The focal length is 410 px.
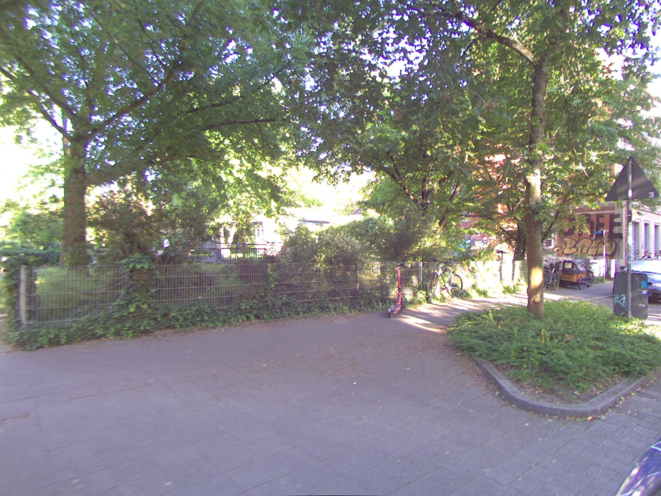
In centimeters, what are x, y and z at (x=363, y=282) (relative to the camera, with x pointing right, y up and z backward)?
(85, -83, -1036)

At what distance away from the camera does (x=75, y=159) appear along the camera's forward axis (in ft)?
38.1

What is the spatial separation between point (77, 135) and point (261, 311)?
344 inches

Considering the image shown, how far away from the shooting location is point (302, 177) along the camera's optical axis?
37.4 meters

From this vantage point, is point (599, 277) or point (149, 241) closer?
point (149, 241)

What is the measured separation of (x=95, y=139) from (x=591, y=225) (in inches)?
995

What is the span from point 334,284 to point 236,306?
2.52 meters

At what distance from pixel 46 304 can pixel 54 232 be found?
1.59 metres

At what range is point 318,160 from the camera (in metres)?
15.4

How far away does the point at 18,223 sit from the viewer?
6503 mm

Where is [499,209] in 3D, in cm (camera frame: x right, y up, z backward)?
(1018, 224, -2457)

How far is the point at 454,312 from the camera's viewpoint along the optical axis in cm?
1010

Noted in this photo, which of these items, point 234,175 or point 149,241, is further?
point 234,175

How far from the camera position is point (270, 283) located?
855 centimetres

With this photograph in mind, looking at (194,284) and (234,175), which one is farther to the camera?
(234,175)

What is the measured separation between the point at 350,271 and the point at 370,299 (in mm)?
898

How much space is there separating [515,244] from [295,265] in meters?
15.1

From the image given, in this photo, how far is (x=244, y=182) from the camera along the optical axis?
63.9 feet

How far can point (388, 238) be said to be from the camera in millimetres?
13292

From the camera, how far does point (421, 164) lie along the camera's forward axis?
45.2ft

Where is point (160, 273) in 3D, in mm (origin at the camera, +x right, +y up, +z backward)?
(-3056, -449, -7442)

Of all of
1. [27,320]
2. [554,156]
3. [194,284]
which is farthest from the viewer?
[194,284]

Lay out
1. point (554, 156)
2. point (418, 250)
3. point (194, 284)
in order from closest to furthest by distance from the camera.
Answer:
point (554, 156) → point (194, 284) → point (418, 250)
